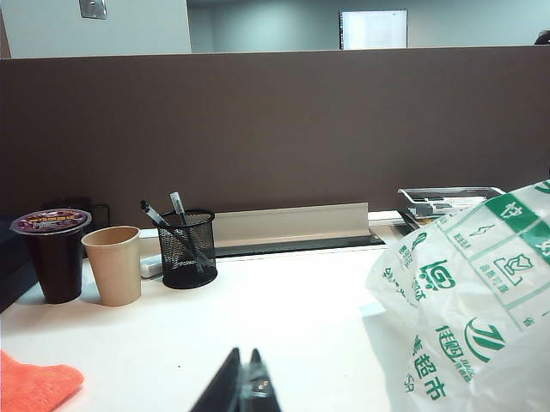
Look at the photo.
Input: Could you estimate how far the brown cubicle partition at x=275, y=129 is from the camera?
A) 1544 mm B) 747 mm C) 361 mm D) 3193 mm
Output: B
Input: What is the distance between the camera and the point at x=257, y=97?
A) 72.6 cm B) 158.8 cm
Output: A
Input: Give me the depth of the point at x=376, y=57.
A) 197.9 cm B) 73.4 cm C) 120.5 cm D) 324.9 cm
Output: B
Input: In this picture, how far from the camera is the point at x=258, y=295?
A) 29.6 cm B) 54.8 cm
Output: B
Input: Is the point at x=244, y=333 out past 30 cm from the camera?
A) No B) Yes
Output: B
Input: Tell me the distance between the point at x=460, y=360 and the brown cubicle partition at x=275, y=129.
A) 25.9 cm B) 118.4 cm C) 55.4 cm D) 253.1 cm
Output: C
